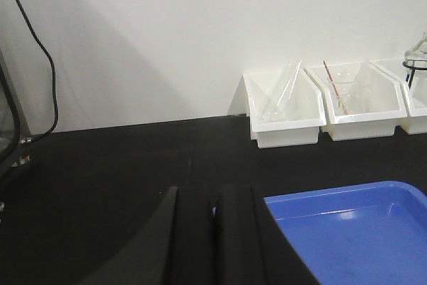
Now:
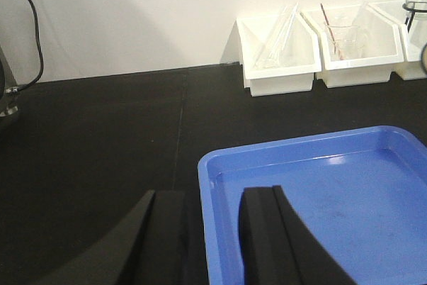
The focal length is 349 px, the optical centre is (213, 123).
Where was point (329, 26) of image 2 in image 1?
[332, 82]
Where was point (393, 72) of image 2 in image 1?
[397, 126]
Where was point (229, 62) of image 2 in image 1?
[236, 114]
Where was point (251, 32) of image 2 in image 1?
[257, 86]
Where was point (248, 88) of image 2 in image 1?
[255, 141]
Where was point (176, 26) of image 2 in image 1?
[186, 80]
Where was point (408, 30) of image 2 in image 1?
[410, 87]
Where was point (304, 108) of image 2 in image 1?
[311, 161]
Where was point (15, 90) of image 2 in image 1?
[29, 140]
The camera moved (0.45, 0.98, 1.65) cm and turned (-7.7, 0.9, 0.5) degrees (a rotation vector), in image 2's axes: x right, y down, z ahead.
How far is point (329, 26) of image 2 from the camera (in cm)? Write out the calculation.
Match in image 1: (332, 82)
Lens distortion: small
Without the rotation = (332, 82) rotated by (7.7, -0.9, -0.5) degrees = (328, 33)
Parallax in y = 33 − 26 = 7 px, too small to triangulate
Estimated depth ≈ 84.3 cm
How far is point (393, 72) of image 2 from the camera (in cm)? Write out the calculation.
Match in image 1: (397, 126)
Lens distortion: small
Without the rotation = (397, 126) rotated by (7.7, -0.9, -0.5) degrees = (391, 77)
Parallax in y = 77 − 72 = 5 px, too small to triangulate
Estimated depth ≈ 76.8 cm
